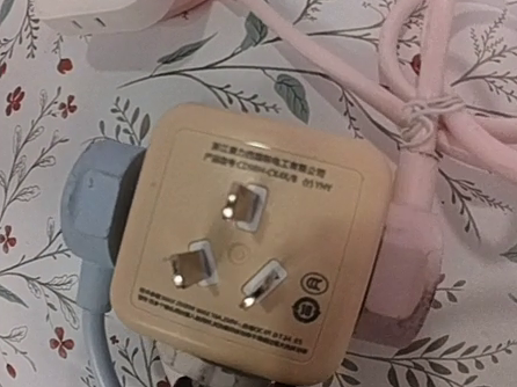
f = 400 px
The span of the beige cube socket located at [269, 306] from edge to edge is 0.05 meters.
